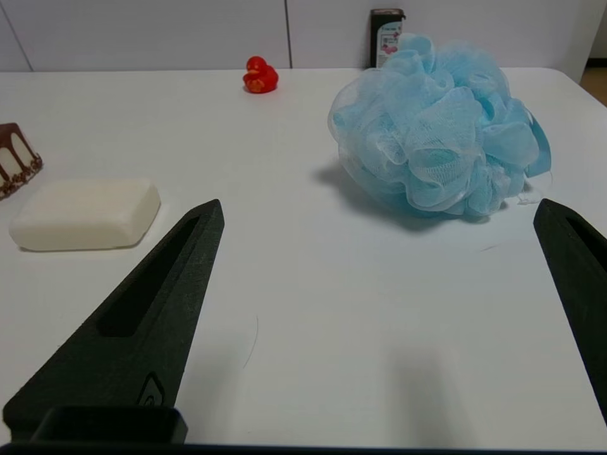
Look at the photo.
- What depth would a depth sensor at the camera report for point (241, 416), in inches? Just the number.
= 7.8
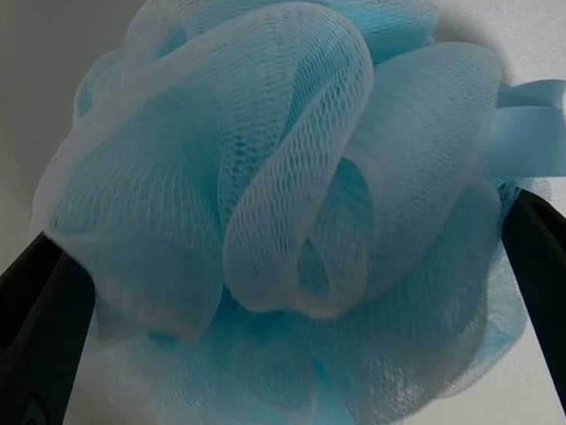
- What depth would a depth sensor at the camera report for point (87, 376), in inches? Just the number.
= 8.9
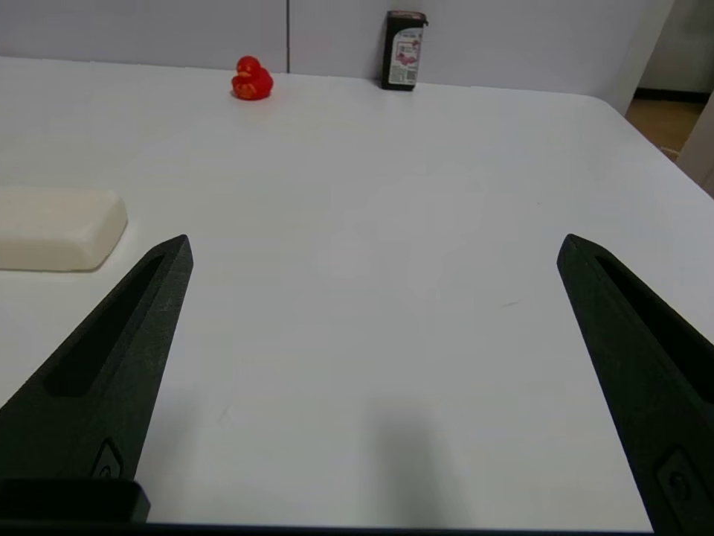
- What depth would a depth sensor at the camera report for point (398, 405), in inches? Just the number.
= 9.0
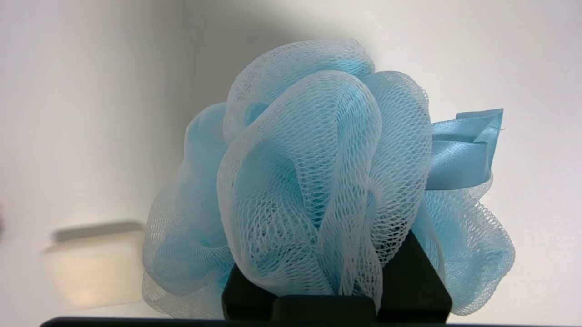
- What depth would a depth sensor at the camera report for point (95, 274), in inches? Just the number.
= 10.1
